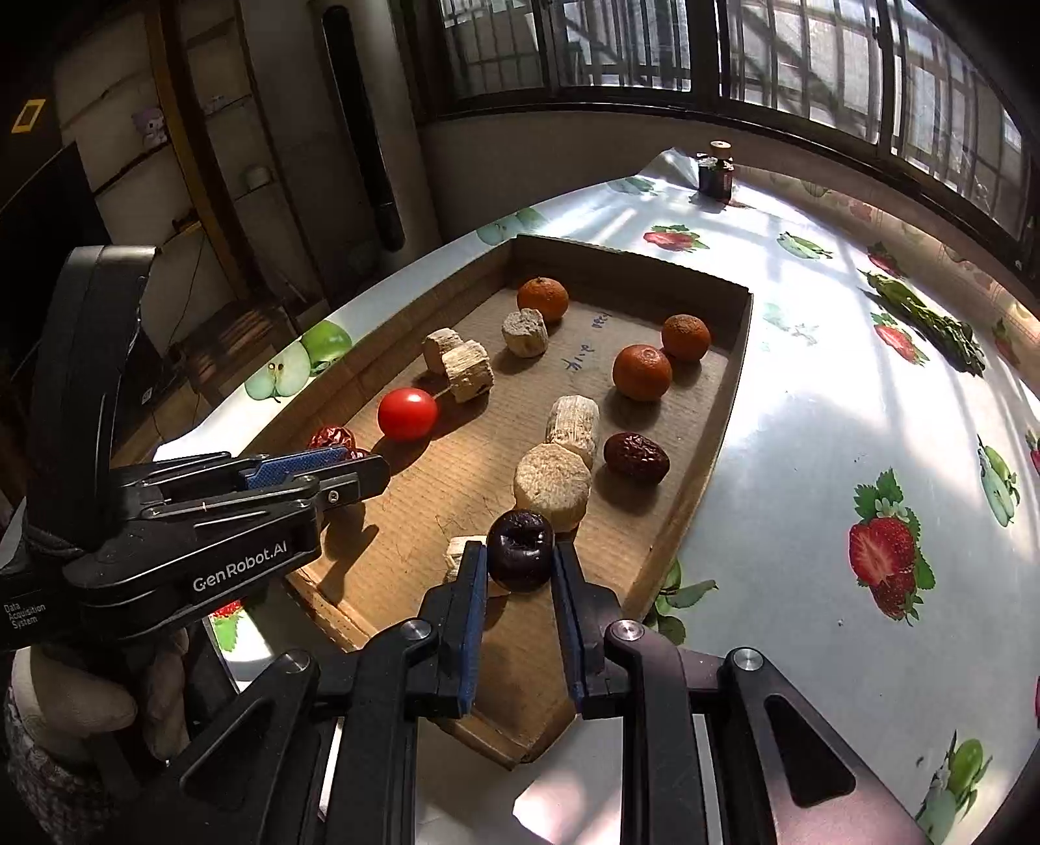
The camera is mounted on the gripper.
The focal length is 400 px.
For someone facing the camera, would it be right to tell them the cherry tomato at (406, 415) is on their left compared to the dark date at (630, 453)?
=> no
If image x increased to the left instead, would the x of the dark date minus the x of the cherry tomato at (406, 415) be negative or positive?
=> negative
